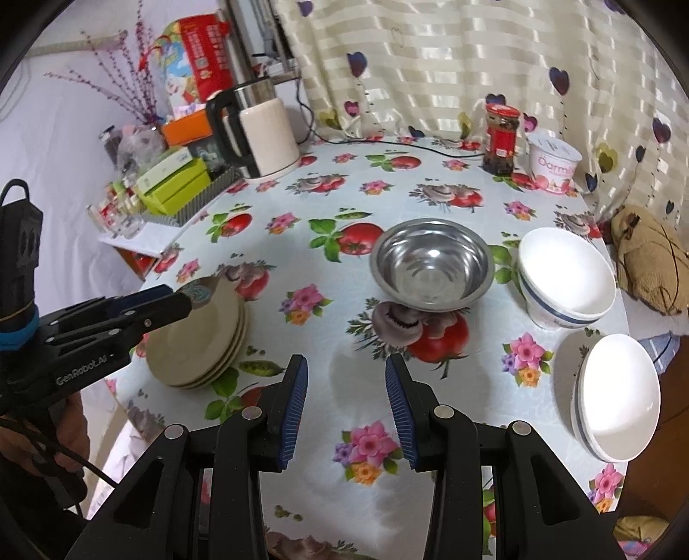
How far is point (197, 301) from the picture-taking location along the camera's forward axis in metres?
0.303

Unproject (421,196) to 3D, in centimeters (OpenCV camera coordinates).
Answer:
(12.3, -15.3, 38.8)

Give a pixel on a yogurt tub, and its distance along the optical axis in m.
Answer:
(553, 165), 0.305 m

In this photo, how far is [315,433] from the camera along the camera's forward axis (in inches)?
8.12

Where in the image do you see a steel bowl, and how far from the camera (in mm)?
(432, 269), 291 mm

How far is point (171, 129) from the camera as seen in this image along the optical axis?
55.3 cm

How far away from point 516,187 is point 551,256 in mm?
246

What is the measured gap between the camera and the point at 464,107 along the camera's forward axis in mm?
425

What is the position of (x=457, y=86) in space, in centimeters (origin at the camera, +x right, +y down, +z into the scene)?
(24.1, -43.8, 39.7)

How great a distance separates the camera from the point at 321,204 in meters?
0.420

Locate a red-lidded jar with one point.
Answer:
(501,138)

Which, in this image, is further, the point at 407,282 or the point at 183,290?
the point at 183,290

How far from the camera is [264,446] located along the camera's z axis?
0.065m

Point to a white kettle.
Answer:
(266,134)

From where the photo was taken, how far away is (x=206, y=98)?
1.604 feet

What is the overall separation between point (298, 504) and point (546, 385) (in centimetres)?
24.2

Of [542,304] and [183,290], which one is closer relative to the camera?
[542,304]

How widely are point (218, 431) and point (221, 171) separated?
2.279 ft

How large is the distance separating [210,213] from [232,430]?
1.796ft

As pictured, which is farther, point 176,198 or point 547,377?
point 176,198

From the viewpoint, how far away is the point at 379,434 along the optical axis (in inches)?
7.71

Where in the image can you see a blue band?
(566,275)
